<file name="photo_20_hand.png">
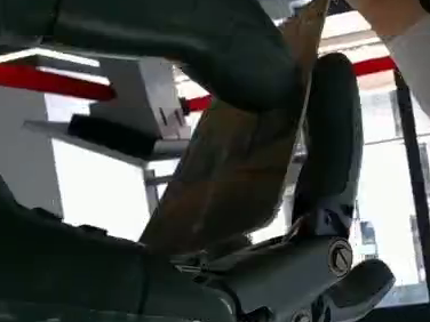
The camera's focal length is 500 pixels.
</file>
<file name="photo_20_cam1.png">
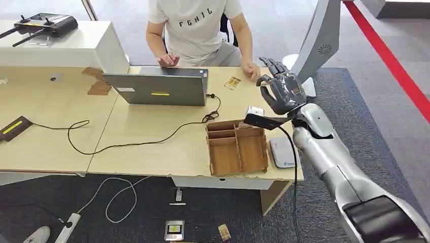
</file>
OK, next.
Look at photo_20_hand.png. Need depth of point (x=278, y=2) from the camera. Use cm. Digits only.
322
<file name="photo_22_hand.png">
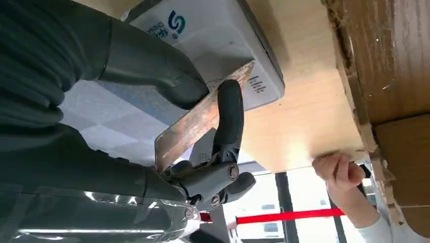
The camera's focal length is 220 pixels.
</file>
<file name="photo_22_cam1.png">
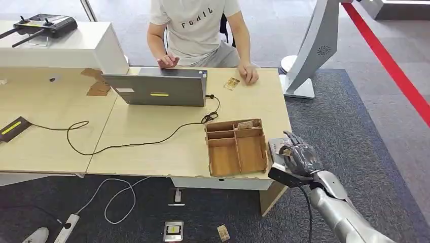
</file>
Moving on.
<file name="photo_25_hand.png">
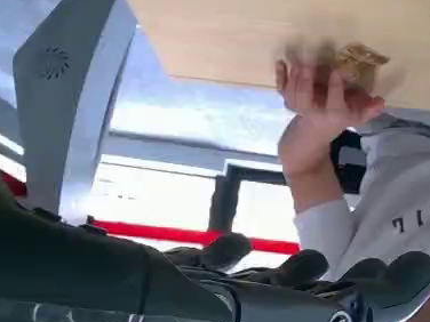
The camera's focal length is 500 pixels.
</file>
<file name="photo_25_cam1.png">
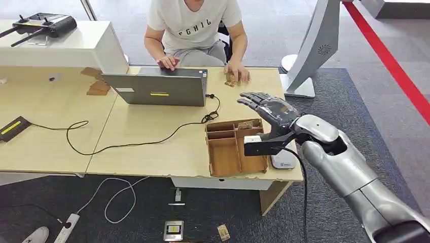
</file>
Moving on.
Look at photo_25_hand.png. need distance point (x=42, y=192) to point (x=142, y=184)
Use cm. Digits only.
250
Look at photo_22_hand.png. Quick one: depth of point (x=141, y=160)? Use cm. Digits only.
277
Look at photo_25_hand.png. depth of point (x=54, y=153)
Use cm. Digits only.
130
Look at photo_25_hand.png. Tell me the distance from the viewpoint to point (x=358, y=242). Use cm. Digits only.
87
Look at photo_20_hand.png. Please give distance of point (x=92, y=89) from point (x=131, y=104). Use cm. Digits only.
10
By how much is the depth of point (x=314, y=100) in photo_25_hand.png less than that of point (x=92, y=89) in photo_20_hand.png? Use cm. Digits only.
64
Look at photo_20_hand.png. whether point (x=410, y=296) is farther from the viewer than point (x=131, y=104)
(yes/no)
yes
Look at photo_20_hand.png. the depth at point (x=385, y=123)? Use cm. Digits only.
327
